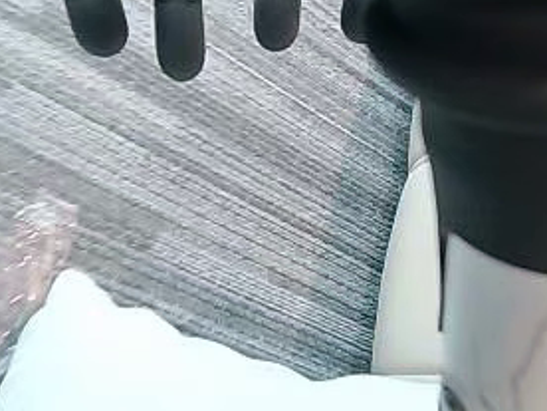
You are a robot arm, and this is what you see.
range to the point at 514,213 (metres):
0.063
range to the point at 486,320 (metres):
0.076
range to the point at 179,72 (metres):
0.184
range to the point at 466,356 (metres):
0.081
